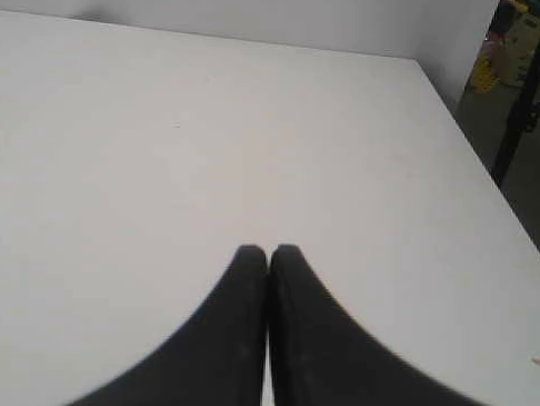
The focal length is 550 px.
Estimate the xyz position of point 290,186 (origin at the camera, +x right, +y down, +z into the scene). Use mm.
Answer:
(17, -14, 465)

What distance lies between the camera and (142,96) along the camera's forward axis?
560 millimetres

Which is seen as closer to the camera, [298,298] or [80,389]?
[298,298]

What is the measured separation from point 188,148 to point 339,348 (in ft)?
1.40

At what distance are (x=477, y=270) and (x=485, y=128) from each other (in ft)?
7.12

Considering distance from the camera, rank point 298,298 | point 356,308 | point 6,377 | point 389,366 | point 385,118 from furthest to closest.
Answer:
point 385,118
point 356,308
point 6,377
point 298,298
point 389,366

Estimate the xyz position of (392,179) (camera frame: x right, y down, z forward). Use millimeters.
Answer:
(110, -21, 495)

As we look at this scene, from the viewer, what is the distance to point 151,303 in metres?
0.34

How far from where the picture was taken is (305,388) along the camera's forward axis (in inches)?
2.56

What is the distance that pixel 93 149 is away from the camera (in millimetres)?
469

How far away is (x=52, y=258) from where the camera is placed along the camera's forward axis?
14.27 inches

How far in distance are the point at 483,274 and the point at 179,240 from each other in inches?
8.72

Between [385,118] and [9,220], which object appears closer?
[9,220]

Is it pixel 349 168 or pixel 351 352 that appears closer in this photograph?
pixel 351 352

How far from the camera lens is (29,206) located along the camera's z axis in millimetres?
399

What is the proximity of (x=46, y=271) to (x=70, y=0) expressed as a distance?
0.47 m

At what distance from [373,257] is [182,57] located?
0.38m

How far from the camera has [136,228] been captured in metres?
0.40

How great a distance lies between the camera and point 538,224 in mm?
1775

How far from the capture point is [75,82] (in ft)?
1.84

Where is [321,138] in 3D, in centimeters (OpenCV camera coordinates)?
(5.1, -6.4, 53.9)

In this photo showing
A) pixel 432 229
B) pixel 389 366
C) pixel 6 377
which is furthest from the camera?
pixel 432 229

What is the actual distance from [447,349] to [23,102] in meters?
0.42
